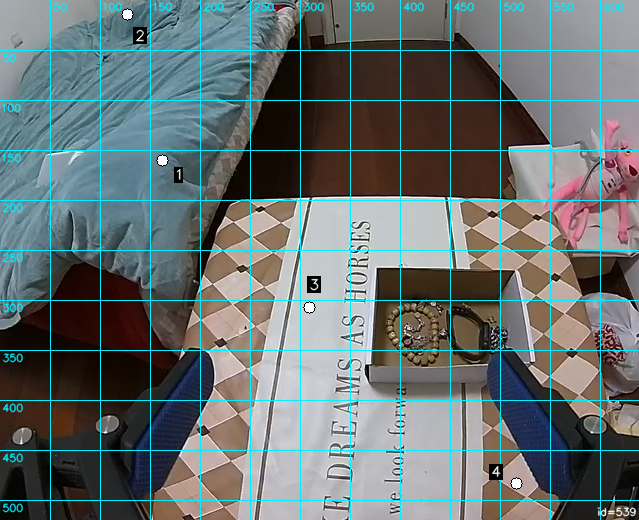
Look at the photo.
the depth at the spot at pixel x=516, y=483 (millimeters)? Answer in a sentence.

The spot at pixel x=516, y=483 is at a depth of 289 mm.

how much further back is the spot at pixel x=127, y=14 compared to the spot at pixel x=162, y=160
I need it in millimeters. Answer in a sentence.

Subtracting the depth of the spot at pixel x=162, y=160 from that of the spot at pixel x=127, y=14 gives 816 mm.

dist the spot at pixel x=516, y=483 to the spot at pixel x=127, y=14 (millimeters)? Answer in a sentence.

The 3D distance between the spot at pixel x=516, y=483 and the spot at pixel x=127, y=14 comes to 2266 mm.

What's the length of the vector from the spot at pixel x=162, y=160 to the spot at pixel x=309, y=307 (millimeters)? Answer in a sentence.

distance from the spot at pixel x=162, y=160 to the spot at pixel x=309, y=307 is roughly 326 mm

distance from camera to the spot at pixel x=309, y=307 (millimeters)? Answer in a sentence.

In camera coordinates, the spot at pixel x=309, y=307 has a depth of 465 mm.

